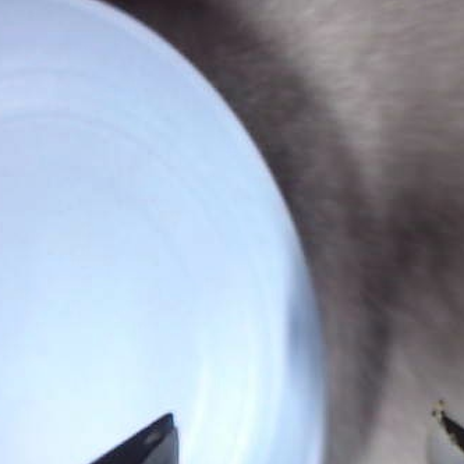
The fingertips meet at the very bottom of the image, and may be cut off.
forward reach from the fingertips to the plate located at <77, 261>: 3.2in
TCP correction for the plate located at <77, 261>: left: 2.8in, up: 0.6in
